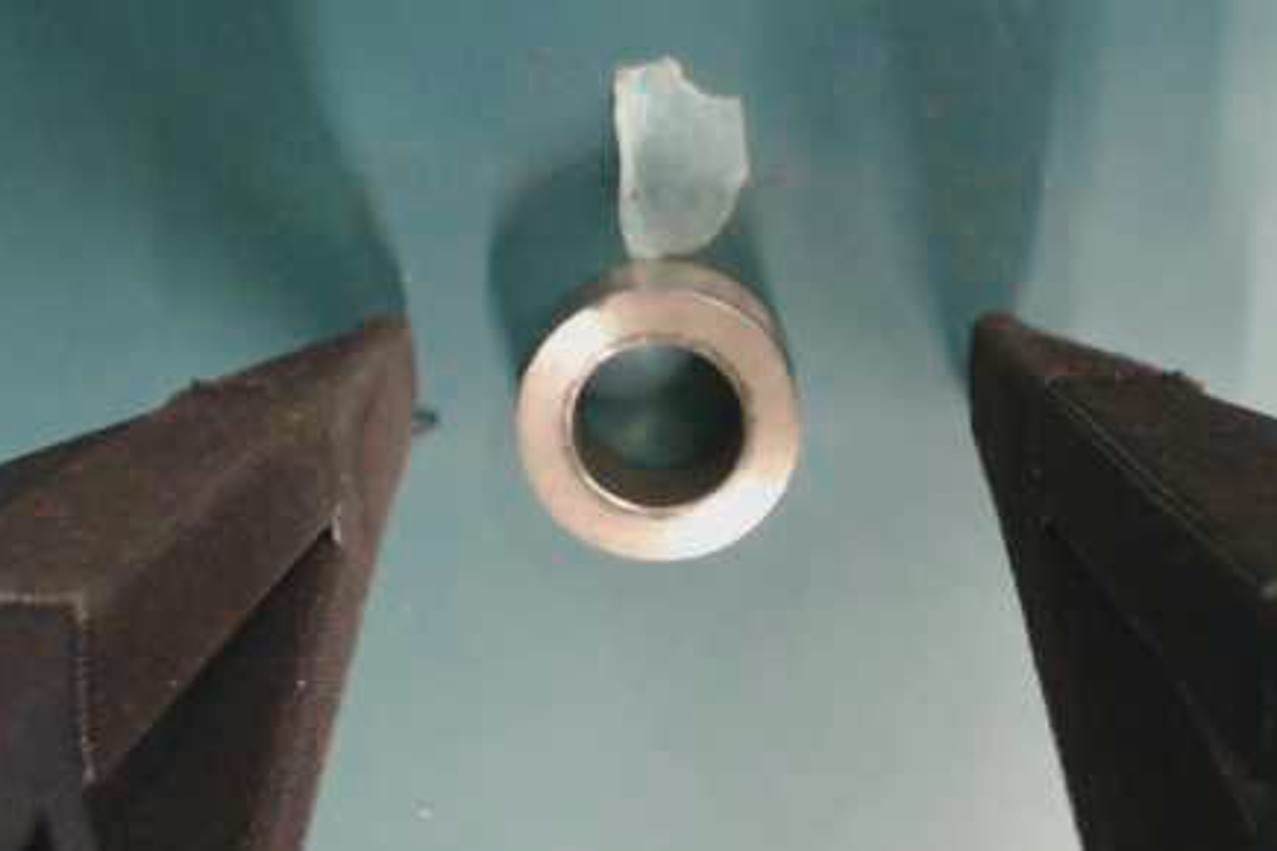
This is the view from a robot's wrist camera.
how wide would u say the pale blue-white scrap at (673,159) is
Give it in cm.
1.2 cm
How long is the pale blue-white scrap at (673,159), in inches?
0.7 in
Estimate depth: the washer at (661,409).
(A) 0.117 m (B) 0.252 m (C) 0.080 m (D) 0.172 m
D
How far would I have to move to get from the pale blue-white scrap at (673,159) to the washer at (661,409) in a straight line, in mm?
23 mm
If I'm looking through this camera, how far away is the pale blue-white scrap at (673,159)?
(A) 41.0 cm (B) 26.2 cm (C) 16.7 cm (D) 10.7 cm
C
